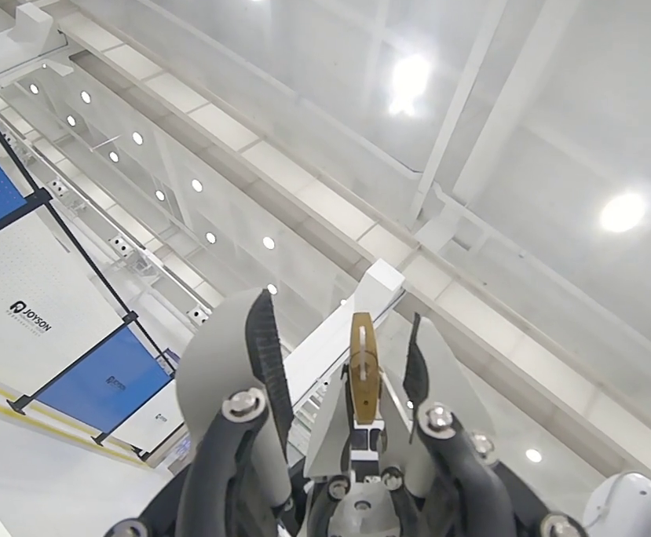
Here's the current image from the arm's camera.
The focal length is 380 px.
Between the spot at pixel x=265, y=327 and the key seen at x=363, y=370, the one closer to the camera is the spot at pixel x=265, y=327.
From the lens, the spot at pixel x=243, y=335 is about 11 cm away.
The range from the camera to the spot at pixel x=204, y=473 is 8 cm.
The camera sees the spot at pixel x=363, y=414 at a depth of 15 cm.
